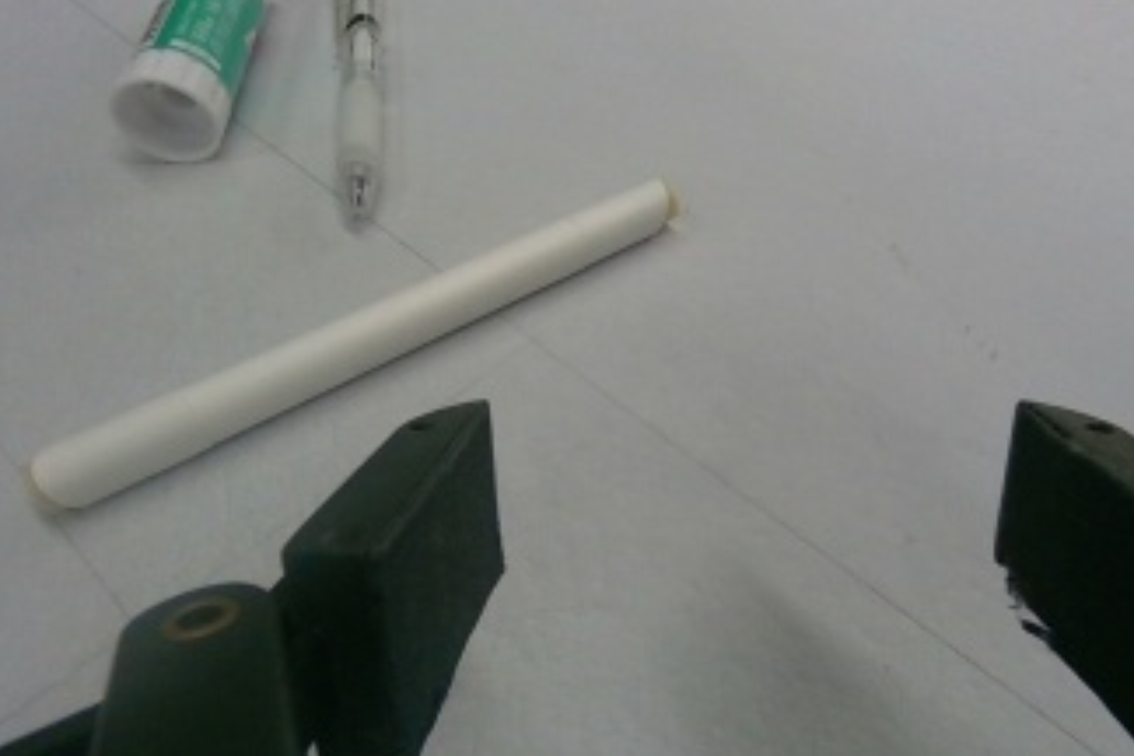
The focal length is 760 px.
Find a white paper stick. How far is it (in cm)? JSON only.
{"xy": [96, 463], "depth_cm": 14.0}
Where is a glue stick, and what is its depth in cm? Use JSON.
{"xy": [173, 92], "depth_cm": 19.3}
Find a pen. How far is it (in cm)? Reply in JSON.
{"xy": [358, 103], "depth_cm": 22.3}
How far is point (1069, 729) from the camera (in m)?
0.129
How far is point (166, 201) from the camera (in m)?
0.201
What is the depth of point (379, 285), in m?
0.185
